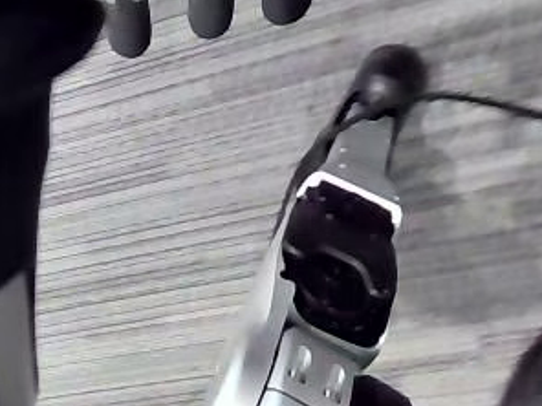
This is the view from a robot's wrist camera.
Point x=165, y=225 has a depth from the camera of 67 cm.
Point x=63, y=170 has a depth from the camera of 66 cm.
Point x=156, y=350 has a depth from the camera of 69 cm.
Point x=0, y=191 has a depth from the camera of 6 cm.
Point x=209, y=119 has a depth from the camera of 64 cm.
Point x=493, y=284 has a depth from the camera of 68 cm.
The direct distance between point x=165, y=225 and point x=209, y=119 works out to 14 cm.
